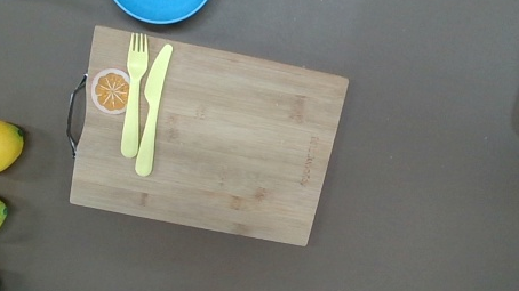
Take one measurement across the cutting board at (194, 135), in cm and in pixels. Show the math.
True size ≈ 32.2 cm
Edge pixels: (85, 114), (327, 162)
Size in the image = sqrt((327 - 85)^2 + (162 - 114)^2) = 247 px
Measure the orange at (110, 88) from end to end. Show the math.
True size ≈ 5.6 cm
Edge pixels: (110, 69), (110, 113)
Size in the image = 113 - 69 = 44 px
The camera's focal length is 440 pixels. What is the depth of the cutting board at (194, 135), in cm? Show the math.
Depth = focal length * true size / size in the image = 440 * 32.2 / 247 = 57.4 cm
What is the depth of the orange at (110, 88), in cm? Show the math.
Depth = focal length * true size / size in the image = 440 * 5.6 / 44 = 56.0 cm
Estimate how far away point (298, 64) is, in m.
0.579
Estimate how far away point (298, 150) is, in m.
0.587
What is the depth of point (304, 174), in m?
0.594
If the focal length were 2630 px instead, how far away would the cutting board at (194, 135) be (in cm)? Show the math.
Depth = focal length * true size / size in the image = 2630 * 32.2 / 247 = 342.9 cm
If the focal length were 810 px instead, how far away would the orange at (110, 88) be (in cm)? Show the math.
Depth = focal length * true size / size in the image = 810 * 5.6 / 44 = 103.1 cm
